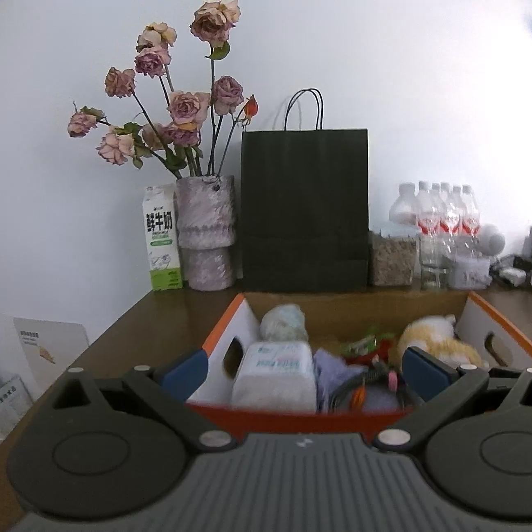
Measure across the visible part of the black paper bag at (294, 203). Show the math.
Real size ≈ 25.4 cm
Opposite edges: (240, 203), (368, 203)
Size in the image = 368 - 240 = 128 px
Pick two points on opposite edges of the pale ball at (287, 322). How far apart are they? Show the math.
Real size ≈ 5.6 cm
Opposite edges: (261, 322), (305, 322)
Size in the image = 305 - 261 = 44 px
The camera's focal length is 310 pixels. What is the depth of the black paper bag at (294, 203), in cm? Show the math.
Depth = focal length × real size / size in the image = 310 × 25.4 / 128 = 61.5 cm
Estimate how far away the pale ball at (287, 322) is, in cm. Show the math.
Depth = focal length × real size / size in the image = 310 × 5.6 / 44 = 39.5 cm
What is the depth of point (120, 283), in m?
0.75
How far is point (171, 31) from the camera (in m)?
0.39
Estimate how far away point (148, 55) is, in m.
0.35
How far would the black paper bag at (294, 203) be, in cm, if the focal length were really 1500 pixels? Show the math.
Depth = focal length × real size / size in the image = 1500 × 25.4 / 128 = 297.7 cm
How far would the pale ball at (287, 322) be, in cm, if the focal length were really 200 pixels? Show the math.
Depth = focal length × real size / size in the image = 200 × 5.6 / 44 = 25.5 cm
